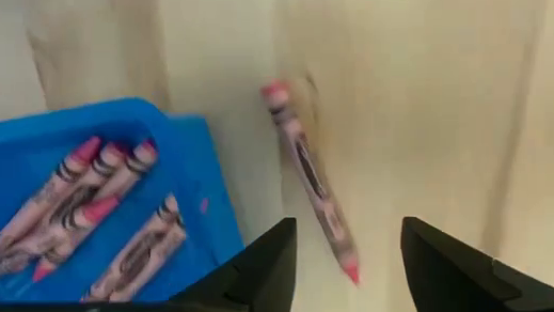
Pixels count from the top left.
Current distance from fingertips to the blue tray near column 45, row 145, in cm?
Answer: 12.6 cm.
